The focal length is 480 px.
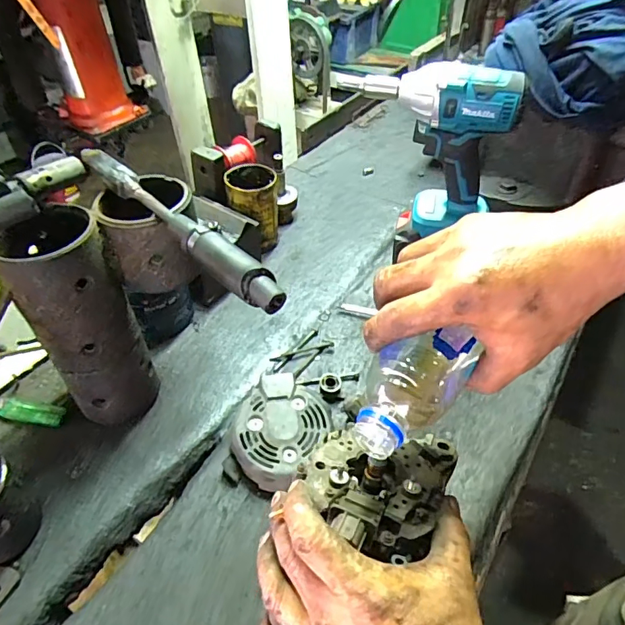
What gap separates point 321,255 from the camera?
29.30 inches

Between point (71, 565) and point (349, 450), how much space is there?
0.290 meters

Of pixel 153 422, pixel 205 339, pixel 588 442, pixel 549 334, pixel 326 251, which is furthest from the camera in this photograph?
pixel 588 442

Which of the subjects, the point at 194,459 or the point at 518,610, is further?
the point at 518,610

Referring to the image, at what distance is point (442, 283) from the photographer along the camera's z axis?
279mm

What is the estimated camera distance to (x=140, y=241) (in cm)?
42.1

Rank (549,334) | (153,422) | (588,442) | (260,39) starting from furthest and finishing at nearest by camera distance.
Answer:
(588,442)
(260,39)
(153,422)
(549,334)

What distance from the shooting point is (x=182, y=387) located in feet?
1.873

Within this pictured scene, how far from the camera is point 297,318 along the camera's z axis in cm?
64.2

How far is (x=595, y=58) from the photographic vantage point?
23.62 inches

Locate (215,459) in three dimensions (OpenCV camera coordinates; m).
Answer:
(-0.103, 0.156, 0.506)

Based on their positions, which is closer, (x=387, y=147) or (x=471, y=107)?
(x=471, y=107)

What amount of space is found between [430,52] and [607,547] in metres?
1.300

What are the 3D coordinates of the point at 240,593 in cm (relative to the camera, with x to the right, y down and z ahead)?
(-6.4, 25.1, 42.6)

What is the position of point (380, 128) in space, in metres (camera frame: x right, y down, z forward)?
(0.151, -0.407, 1.053)

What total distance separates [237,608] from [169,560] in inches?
3.02

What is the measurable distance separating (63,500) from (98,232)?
0.272 metres

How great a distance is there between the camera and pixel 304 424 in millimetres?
503

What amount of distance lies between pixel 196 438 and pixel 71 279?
0.219 m

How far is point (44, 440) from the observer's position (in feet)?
1.730

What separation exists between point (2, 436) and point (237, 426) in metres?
0.265

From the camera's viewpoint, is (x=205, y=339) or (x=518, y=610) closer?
(x=205, y=339)

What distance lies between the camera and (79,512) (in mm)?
468
